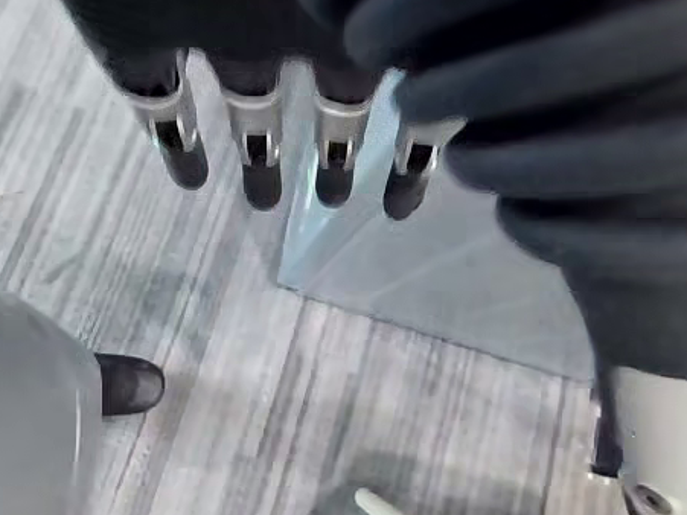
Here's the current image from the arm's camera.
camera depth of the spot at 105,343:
53.6 centimeters
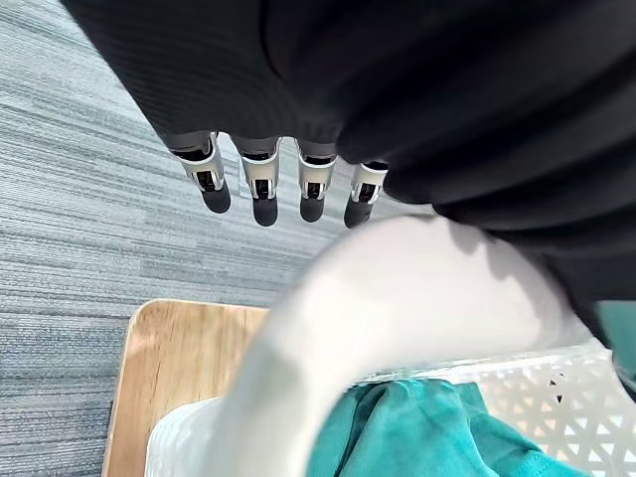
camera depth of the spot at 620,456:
15.3 centimeters
